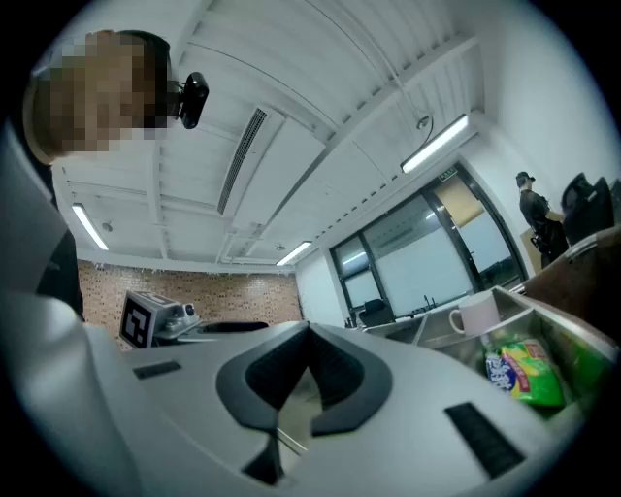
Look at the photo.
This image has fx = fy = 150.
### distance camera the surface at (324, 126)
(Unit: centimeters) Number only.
142.4

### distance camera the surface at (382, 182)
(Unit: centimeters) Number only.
251.5

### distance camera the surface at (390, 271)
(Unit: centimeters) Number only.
274.7

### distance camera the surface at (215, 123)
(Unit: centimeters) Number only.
107.4

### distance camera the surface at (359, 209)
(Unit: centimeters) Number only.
297.6

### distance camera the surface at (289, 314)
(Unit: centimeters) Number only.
389.6

